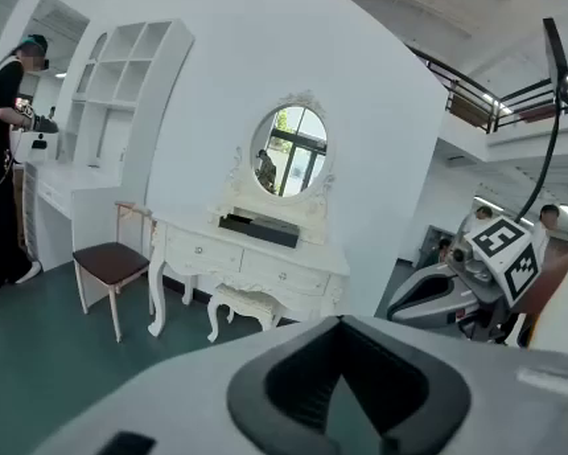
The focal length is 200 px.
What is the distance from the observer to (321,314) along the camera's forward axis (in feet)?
3.062

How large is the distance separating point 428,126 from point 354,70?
63.3 cm

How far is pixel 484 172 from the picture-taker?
2.565 meters

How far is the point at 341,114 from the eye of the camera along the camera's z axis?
1.099 meters

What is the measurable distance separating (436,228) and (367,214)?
2.834 m

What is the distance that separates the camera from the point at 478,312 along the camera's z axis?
145 mm

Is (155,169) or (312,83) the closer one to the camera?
(312,83)

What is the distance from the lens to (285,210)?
1.272 m

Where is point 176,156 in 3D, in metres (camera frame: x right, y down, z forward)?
(-0.787, -0.494, 1.372)

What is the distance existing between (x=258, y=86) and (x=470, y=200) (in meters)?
4.241

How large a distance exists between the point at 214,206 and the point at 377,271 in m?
1.176

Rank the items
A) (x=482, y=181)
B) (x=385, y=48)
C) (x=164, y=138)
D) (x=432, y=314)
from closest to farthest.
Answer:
(x=432, y=314) → (x=385, y=48) → (x=164, y=138) → (x=482, y=181)

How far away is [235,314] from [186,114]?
149.5 centimetres

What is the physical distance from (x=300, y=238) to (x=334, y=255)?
0.755 feet

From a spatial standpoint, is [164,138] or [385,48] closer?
[385,48]

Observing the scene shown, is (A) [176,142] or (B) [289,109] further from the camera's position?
(A) [176,142]

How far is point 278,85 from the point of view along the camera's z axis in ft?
3.684

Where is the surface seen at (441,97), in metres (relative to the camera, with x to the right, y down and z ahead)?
(1.073, -0.958, 0.974)

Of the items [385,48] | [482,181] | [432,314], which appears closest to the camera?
[432,314]

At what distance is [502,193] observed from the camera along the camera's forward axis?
103.97 inches

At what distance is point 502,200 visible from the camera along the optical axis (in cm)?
268.6

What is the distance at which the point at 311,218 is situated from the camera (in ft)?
4.140

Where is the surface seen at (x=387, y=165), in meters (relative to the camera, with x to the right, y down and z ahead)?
(0.659, -0.407, 1.137)
